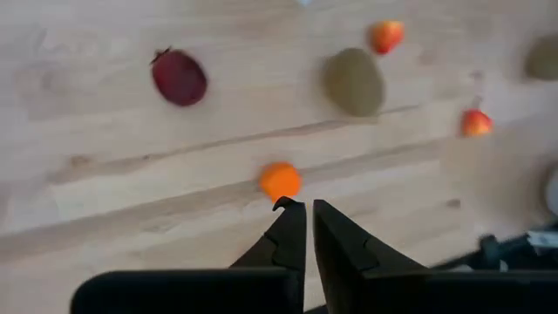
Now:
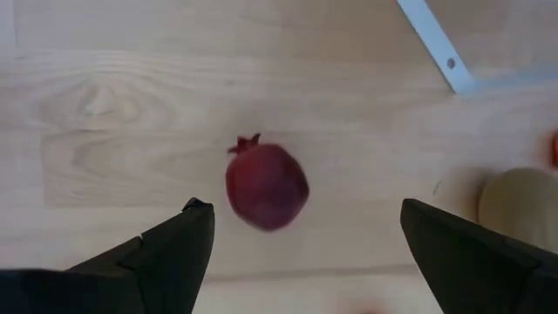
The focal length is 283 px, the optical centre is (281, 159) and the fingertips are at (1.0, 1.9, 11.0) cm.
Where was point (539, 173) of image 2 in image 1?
[358, 50]
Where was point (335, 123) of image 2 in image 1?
[224, 35]
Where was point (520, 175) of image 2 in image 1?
[348, 53]
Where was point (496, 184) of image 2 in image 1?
[333, 59]
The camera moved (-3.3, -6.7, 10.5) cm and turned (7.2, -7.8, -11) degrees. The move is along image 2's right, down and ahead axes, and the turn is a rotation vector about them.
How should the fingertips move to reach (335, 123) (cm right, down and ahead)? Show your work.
Match in image 1: (224, 35)
Lens distortion: small
Without the rotation = (224, 35) rotated by (-7.2, 7.8, 11) degrees = (285, 72)
Shift in y = 72 - 123 = -51 px
Pixels from centre = 72 - 159 = -87 px
Depth = (focal length * move down - pixels from centre * move ahead) / shift = (283 * (-6.7) - (-87) * 10.5) / (-51) = (-1896.1 - (-913.5)) / (-51) = -982.6 / (-51) = 19.3 cm
Right of the camera = (x - centre x) * depth / focal length = (335 - 281) * 19.3 / 283 = 3.7 cm
Down from the camera = (y - centre y) * depth / focal length = (123 - 159) * 19.3 / 283 = -2.5 cm
From the fingertips = (right, down, depth) - fingertips = (3.7, -2.5, 19.3) - (1.0, 1.9, 11.0) = (2.7, -4.4, 8.3) cm
Between the fingers? no
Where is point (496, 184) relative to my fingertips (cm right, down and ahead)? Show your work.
Match in image 1: (333, 59)
Lens distortion: small
Without the rotation = (333, 59) rotated by (-7.2, 7.8, 11) degrees = (387, 110)
Shift in x = 387 - 496 = -109 px
Pixels from centre = 387 - 281 = 106 px
Depth = (focal length * move right - pixels from centre * move ahead) / shift = (283 * (-3.3) - 106 * 10.5) / (-109) = (-933.9 - 1113) / (-109) = -2046.9 / (-109) = 18.8 cm
Right of the camera: about 14.5 cm
Down from the camera: about 1.7 cm
From the fingertips = (right, down, depth) - fingertips = (14.5, 1.7, 18.8) - (1.0, 1.9, 11.0) = (13.5, -0.2, 7.8) cm
Between the fingers? no
